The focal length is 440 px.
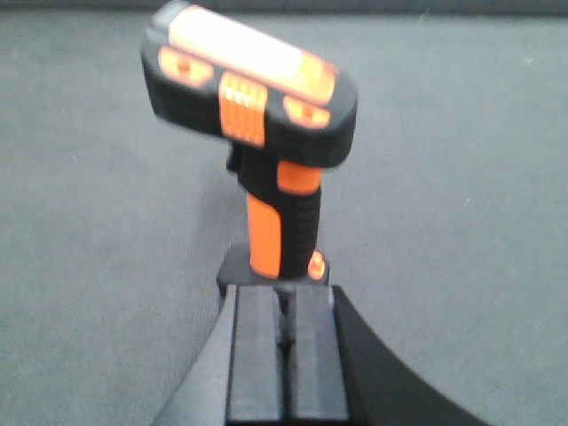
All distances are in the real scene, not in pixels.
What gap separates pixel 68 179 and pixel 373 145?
1.009 feet

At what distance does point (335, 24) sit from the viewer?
744 mm

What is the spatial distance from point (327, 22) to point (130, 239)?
0.547 meters

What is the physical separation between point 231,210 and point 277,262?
107mm

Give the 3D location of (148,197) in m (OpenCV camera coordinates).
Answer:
(-0.121, -0.002, 0.397)

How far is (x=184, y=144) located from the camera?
0.464 metres

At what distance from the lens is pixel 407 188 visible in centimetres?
42.4

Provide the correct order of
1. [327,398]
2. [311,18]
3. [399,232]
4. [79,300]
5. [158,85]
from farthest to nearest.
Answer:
1. [311,18]
2. [399,232]
3. [79,300]
4. [158,85]
5. [327,398]

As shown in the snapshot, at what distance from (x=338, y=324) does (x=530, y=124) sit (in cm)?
52.4

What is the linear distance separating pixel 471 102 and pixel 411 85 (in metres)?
0.080

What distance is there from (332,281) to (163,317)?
0.124 meters

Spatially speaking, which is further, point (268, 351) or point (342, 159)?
point (342, 159)

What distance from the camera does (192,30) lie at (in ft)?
0.703

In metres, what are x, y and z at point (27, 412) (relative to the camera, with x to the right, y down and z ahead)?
(-0.145, 0.120, 0.251)

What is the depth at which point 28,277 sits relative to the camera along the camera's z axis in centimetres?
32.3

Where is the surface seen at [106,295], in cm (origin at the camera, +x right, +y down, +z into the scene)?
(-12.5, 6.7, 31.4)

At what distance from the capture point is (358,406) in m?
0.074

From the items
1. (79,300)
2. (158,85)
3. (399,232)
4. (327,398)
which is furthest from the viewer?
(399,232)

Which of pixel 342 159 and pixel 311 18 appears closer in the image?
pixel 342 159

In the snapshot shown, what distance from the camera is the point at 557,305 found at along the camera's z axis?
1.066ft

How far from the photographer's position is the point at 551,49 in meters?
0.709

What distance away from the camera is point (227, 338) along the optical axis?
0.094 meters

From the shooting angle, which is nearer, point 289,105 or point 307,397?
point 307,397
